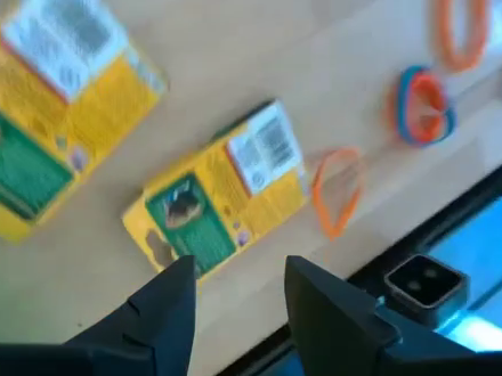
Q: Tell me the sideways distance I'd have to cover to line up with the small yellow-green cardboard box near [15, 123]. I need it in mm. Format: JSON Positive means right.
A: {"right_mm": -96}
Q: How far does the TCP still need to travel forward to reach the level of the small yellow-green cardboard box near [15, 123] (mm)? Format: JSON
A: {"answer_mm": 72}
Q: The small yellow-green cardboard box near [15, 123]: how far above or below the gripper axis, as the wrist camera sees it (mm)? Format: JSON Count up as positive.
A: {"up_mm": 35}
